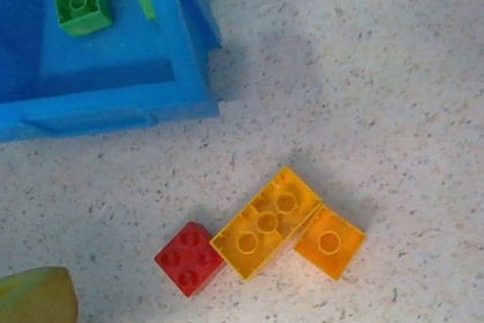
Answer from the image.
> If the gripper's shell got scuffed by the green brick at (x=81, y=0), which side, left or right in the camera's view, would the scuff most likely be on?
A) left
B) right
A
> If the gripper moved a little to the right in this view, would it get closer to the green brick at (x=81, y=0)?
A) yes
B) no
B
> Moving your eyes upward from the bottom of the picture, which do you hit first: the green brick at (x=81, y=0) or the small red lego at (x=187, y=258)?
A) the small red lego
B) the green brick
A
> If a laser dot intended for the yellow lego at (x=329, y=243) fell on the small red lego at (x=187, y=258), would the dot be off to the right or left of where it should be?
A) right
B) left
B
> Relative to the small red lego at (x=187, y=258), is a rightward gripper move in the camera view a move toward or away from it?
A) toward
B) away from
B
